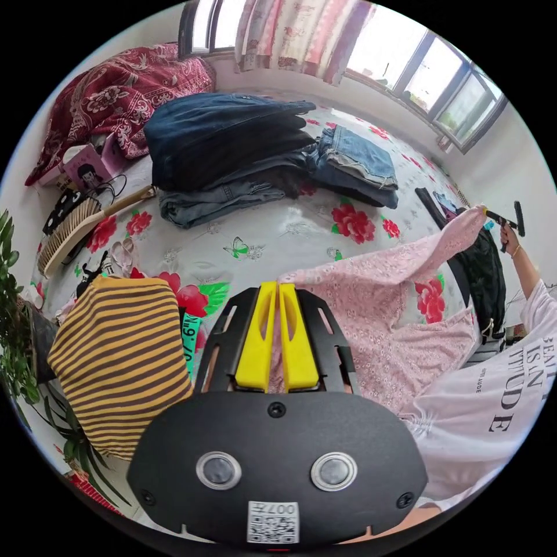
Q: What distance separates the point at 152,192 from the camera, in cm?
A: approx. 40.6 centimeters
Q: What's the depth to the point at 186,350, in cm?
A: approx. 28.5 centimeters
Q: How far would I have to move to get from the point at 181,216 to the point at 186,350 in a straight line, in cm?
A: approx. 34.8 centimeters
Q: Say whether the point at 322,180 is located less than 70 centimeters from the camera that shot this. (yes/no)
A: yes
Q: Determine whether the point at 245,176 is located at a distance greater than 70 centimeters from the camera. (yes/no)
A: no
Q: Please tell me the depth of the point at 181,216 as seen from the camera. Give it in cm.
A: approx. 38.4 centimeters
